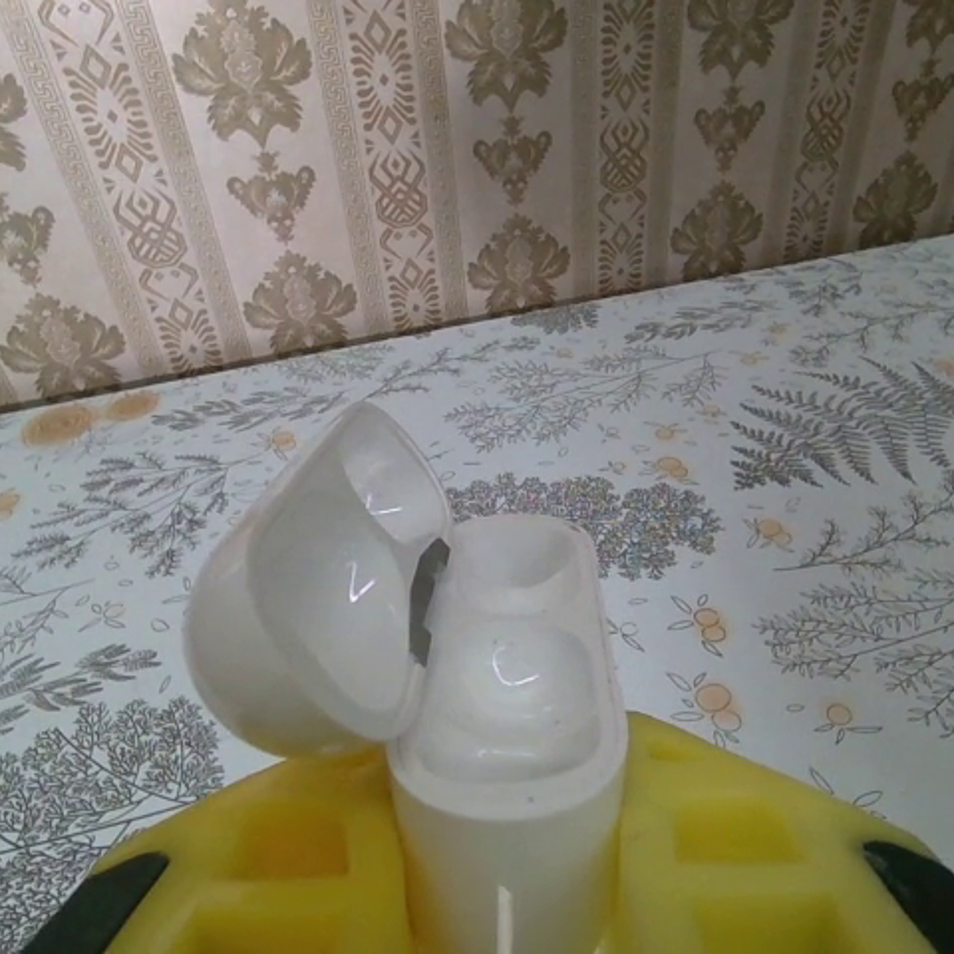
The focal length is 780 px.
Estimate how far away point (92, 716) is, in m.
0.288
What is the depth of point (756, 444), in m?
0.389
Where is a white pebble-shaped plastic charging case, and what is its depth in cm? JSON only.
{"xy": [336, 636], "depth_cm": 6.3}
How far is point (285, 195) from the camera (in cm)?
44.2
